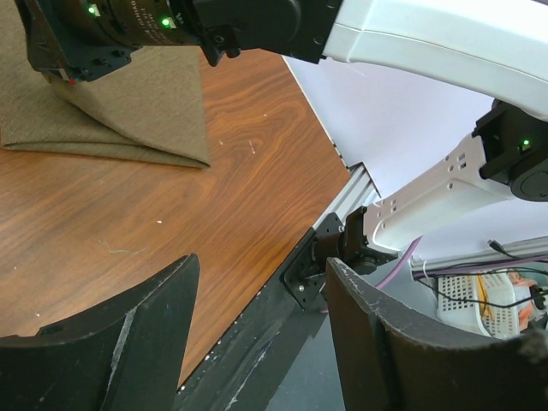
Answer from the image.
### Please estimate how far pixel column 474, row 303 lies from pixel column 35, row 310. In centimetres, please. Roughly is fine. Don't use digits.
Eighty-four centimetres

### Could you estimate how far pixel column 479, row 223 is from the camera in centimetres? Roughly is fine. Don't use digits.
Seventy centimetres

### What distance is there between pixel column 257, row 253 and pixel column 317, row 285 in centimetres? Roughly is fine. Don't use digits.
Thirteen centimetres

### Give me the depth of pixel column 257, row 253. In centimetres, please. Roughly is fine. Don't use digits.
Fifty centimetres

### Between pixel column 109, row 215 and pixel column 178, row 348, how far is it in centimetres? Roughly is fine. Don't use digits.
Twenty-nine centimetres

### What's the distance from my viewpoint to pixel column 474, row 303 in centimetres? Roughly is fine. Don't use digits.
Seventy-seven centimetres

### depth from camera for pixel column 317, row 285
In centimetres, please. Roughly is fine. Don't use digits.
Fifty-five centimetres

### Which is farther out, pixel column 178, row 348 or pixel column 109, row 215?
Pixel column 109, row 215

